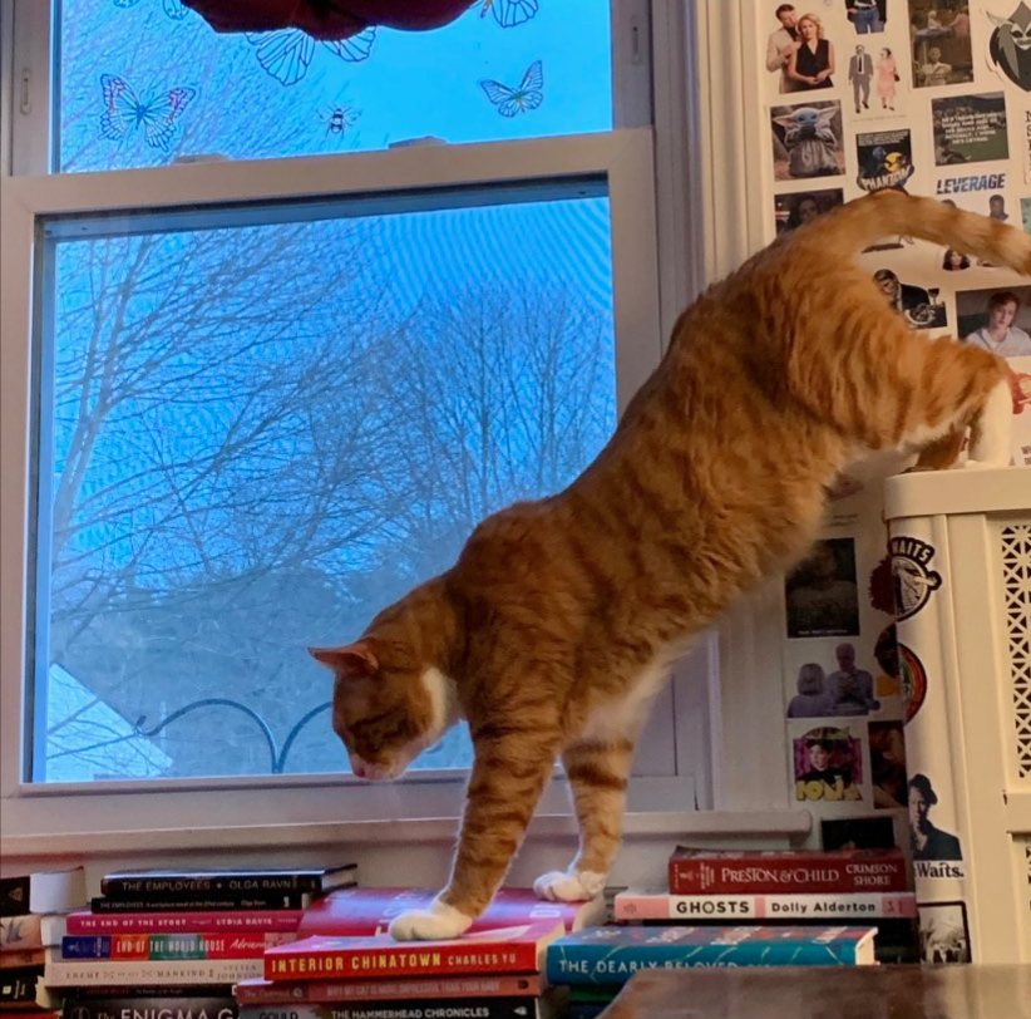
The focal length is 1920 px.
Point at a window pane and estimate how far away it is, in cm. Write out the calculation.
Location: (286, 453)
Edge pixels: (30, 719), (587, 182)
Size in pixels = sqrt((587 - 30)**2 + (719 - 182)**2) = 774 px
True size ~ 68.4 cm
Distance = focal length * true size / size in pixels = 1920 * 68.4 / 774 = 169.7 cm
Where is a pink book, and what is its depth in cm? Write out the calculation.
Location: (398, 901)
Edge pixels: (305, 911), (603, 909)
Size in pixels = sqrt((603 - 305)**2 + (911 - 909)**2) = 298 px
True size ~ 22.0 cm
Distance = focal length * true size / size in pixels = 1920 * 22.0 / 298 = 141.7 cm
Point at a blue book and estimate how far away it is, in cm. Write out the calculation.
Location: (699, 949)
Edge pixels: (548, 956), (872, 941)
Size in pixels = sqrt((872 - 548)**2 + (956 - 941)**2) = 324 px
True size ~ 21.5 cm
Distance = focal length * true size / size in pixels = 1920 * 21.5 / 324 = 127.4 cm
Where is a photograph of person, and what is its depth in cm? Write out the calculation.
Location: (824, 592)
Edge pixels: (813, 635), (837, 538)
Size in pixels = sqrt((837 - 813)**2 + (635 - 538)**2) = 100 px
True size ~ 7.8 cm
Distance = focal length * true size / size in pixels = 1920 * 7.8 / 100 = 149.8 cm
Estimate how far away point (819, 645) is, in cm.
149.7
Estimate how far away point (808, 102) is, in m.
1.55
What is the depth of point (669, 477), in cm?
144.3
